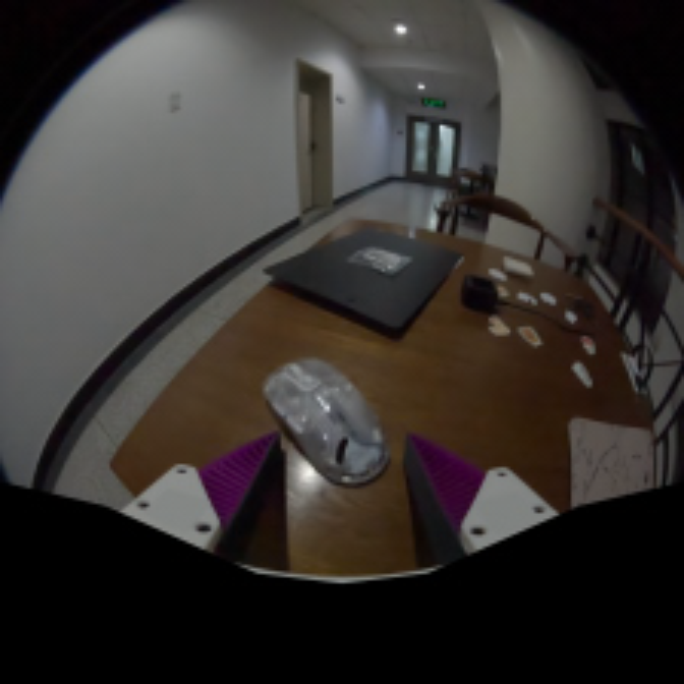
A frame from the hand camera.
The spot at (x=245, y=319) has a depth from the camera of 1.1 feet.
Looking at the spot at (x=276, y=377) and the spot at (x=389, y=215), what sits nearer the lens is the spot at (x=276, y=377).
The distance between the lens and the spot at (x=270, y=175) is 7.0 feet.
In this image, the depth of the spot at (x=377, y=215) is roughly 11.1 feet.
